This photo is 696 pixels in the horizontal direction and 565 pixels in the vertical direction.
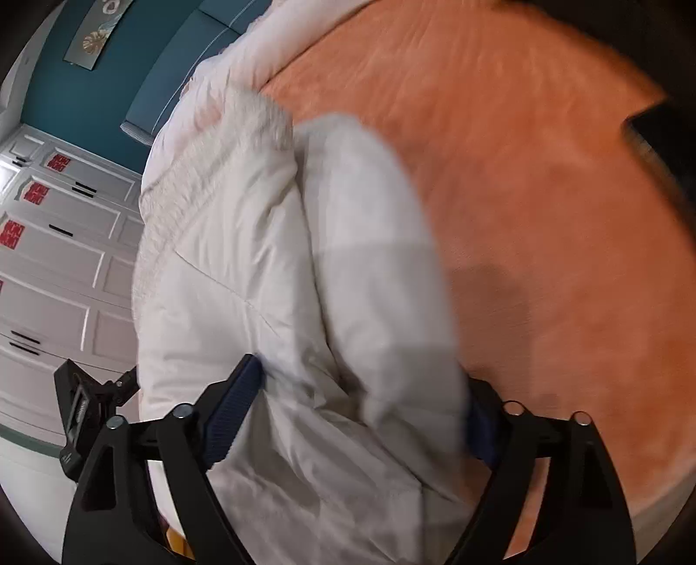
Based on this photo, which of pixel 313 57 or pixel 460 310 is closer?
pixel 460 310

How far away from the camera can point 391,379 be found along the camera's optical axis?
0.088 m

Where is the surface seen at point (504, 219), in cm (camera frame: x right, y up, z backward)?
(8.4, 3.4, -12.3)

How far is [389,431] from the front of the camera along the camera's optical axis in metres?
0.084

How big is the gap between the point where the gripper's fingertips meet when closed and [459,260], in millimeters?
77

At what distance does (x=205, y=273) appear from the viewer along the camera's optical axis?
0.437ft

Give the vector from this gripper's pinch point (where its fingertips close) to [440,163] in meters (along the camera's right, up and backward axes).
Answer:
(0.062, 0.117, -0.031)

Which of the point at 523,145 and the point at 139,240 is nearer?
the point at 523,145

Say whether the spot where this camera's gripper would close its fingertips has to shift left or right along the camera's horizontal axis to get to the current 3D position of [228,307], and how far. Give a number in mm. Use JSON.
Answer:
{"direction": "left", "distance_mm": 59}

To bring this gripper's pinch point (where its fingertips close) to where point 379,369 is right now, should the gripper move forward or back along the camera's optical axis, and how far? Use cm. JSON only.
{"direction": "back", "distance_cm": 4.0}

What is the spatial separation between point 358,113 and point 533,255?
9.01 inches

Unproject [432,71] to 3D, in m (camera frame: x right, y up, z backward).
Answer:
(0.084, 0.208, -0.192)

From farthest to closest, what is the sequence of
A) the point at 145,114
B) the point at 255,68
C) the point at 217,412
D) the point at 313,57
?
the point at 145,114, the point at 255,68, the point at 313,57, the point at 217,412

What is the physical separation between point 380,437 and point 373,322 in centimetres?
4.2

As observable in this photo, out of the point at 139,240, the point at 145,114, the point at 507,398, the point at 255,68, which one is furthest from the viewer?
the point at 139,240

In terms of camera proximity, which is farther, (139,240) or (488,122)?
(139,240)

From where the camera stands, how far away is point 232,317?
0.121 m

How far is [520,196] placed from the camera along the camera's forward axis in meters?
0.119

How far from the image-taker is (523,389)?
0.095 m

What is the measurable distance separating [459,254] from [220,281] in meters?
0.127

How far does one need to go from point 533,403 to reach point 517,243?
79mm

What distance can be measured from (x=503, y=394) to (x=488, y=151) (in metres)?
0.141

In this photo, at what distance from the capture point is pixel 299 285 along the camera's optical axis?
0.348ft

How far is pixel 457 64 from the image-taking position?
0.174 m

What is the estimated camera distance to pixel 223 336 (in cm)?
12.3

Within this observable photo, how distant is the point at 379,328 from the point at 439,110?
0.608ft

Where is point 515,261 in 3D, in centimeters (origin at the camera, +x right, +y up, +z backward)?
(8.4, 1.1, -11.5)
